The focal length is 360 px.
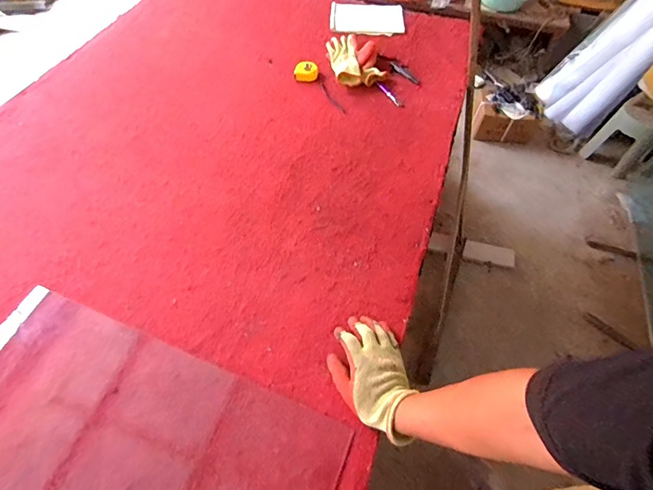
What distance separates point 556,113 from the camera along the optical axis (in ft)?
7.58

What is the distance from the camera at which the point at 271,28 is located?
4.099 ft

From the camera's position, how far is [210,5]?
129.1cm

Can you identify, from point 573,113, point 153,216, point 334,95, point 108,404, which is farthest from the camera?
point 573,113

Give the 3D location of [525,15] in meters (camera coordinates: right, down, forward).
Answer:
(1.245, -1.436, 2.262)

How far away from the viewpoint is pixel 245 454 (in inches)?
23.06

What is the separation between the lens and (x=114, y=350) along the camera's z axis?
0.67 metres

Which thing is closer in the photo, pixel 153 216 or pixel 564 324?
pixel 153 216

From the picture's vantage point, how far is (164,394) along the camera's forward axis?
0.63 metres

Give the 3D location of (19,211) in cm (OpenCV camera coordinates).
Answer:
(-70.9, -7.8, 83.3)

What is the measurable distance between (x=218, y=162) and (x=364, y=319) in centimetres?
55.0

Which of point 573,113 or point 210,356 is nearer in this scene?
point 210,356

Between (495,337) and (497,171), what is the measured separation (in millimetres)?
984

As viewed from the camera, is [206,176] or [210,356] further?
[206,176]

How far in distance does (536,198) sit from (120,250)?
2.04 m

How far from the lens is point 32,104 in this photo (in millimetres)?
997

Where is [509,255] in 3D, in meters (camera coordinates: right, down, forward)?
(0.902, 0.051, 1.780)

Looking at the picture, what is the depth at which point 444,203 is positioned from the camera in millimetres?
1844

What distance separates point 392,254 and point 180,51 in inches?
37.96

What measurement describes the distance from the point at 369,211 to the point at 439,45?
2.338 feet

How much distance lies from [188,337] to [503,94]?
7.175 feet

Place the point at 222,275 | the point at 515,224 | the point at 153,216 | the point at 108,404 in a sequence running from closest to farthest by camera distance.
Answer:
the point at 108,404 < the point at 222,275 < the point at 153,216 < the point at 515,224

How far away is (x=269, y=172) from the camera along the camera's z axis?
0.91 metres
